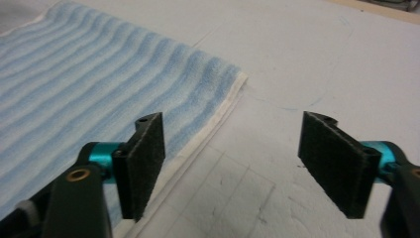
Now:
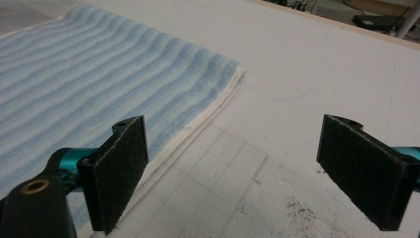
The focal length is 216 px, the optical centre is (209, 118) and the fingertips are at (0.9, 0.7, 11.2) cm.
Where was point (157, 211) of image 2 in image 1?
out of view
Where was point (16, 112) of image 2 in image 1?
out of view
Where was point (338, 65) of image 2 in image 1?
[357, 60]
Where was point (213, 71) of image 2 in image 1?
[209, 79]
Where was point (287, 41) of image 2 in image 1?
[297, 32]
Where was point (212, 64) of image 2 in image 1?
[208, 71]
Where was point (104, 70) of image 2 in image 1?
[86, 84]
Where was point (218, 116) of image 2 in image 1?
[216, 136]
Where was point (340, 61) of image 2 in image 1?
[359, 55]
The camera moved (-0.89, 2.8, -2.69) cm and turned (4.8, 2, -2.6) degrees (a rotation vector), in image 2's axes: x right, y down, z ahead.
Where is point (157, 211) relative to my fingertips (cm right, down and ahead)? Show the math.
Match in image 1: out of view, so can't triangulate
Depth ≈ 13.2 cm
Right of the camera = (x − centre x) × depth / focal length = (157 − 209) × 13.2 / 216 = -3.2 cm
Down from the camera = (y − centre y) × depth / focal length = (211 − 118) × 13.2 / 216 = 5.7 cm
Offset = (right, down, depth) − fingertips = (-3.2, 5.7, 13.2) − (0.9, 0.7, 11.2) = (-4.1, 5.0, 2.0) cm
Between the fingers? no
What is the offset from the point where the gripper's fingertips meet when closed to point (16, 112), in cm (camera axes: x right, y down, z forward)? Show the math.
Match in image 1: out of view, so can't triangulate
Depth ≈ 18.0 cm
Right of the camera ≈ -16.3 cm
Down from the camera ≈ -0.5 cm
Offset = (right, down, depth) − fingertips = (-16.3, -0.5, 18.0) − (0.9, 0.7, 11.2) = (-17.2, -1.2, 6.8) cm
Between the fingers? no
